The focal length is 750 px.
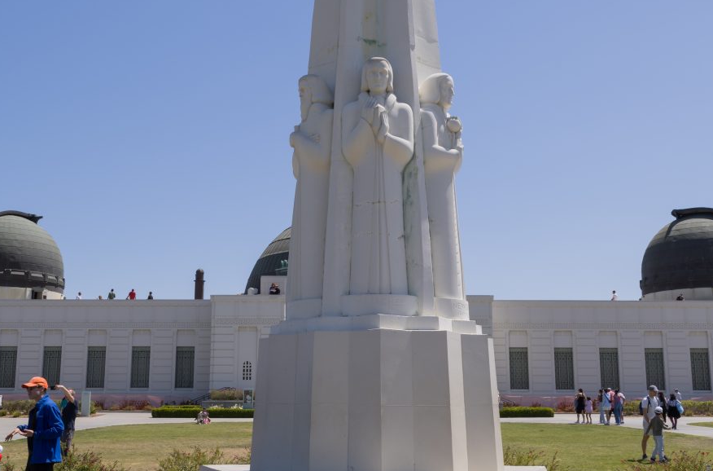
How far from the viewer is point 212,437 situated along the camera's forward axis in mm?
24186

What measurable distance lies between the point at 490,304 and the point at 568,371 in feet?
21.0

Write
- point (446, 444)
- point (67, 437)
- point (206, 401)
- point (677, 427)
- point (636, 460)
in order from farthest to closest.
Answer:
1. point (206, 401)
2. point (677, 427)
3. point (636, 460)
4. point (67, 437)
5. point (446, 444)

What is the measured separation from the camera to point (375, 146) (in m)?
9.40

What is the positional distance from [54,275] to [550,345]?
3403cm

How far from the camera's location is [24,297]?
1960 inches

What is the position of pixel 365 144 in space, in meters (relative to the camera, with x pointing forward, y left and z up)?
(9.39, -0.11, 1.14)

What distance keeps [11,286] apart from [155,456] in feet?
118

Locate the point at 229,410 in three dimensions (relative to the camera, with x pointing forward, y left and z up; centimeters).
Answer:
(3663, 622, -858)

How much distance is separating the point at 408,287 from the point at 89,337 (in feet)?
136

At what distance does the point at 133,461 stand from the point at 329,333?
10.5 meters

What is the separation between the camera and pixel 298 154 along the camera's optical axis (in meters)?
10.1

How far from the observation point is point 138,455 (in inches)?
727

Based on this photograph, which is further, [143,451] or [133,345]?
[133,345]

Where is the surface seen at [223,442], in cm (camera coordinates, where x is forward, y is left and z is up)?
(2221, 397, -615)

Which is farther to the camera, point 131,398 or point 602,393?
point 131,398

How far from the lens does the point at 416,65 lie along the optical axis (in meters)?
10.0

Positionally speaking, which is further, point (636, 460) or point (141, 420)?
point (141, 420)

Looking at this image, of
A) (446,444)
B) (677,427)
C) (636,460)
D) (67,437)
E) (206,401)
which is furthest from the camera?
(206,401)

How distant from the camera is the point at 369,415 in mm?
8475

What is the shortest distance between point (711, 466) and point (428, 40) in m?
6.63

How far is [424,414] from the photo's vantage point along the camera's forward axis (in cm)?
855

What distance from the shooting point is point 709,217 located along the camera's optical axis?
53.6 meters
